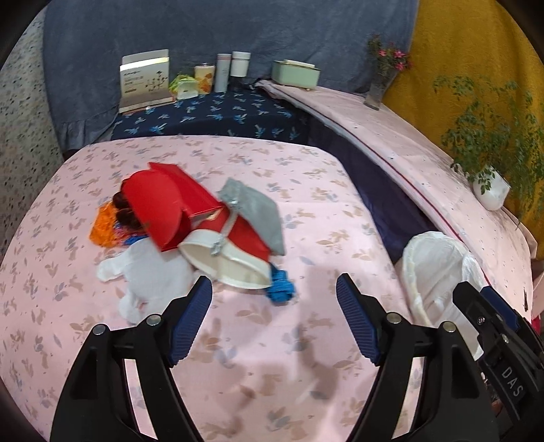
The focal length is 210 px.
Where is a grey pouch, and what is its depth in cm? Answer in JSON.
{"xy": [258, 211], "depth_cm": 21.7}
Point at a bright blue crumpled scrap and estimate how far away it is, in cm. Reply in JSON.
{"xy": [280, 289], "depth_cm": 19.5}
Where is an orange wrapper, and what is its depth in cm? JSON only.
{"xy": [103, 224], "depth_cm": 21.3}
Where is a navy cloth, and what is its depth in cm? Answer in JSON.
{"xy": [217, 115], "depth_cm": 59.8}
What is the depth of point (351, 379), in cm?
15.6
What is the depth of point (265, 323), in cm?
19.0
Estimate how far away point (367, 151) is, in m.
0.480
